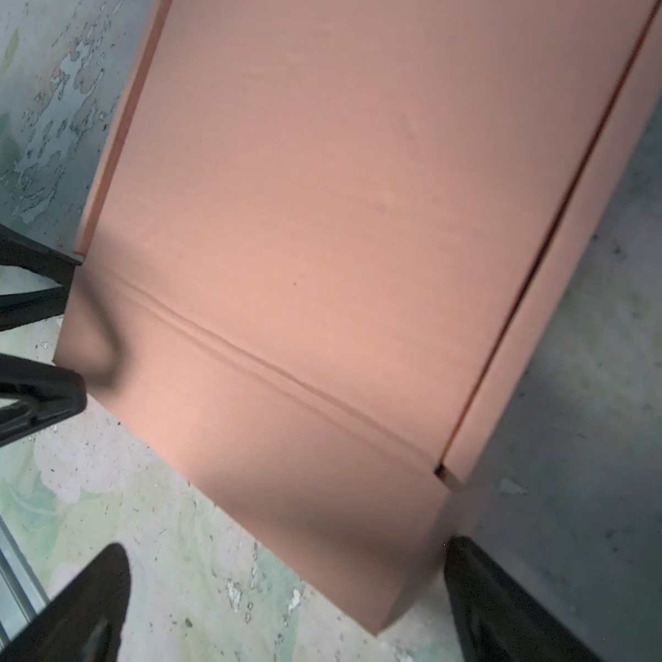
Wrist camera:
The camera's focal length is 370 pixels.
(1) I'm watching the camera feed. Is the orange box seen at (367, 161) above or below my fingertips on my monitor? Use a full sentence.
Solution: In the image, the orange box seen at (367, 161) is above the fingertips.
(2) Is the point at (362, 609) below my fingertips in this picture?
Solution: Yes.
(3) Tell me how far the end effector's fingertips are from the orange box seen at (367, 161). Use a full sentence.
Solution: Measured at the fingertips, my distance to the orange box is 3.8in.
